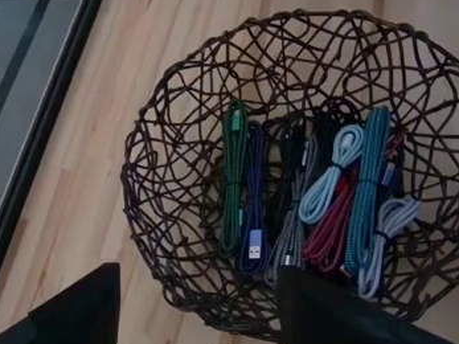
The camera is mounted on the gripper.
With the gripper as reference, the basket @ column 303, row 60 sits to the right.
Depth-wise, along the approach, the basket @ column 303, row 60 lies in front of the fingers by 0.420 metres.
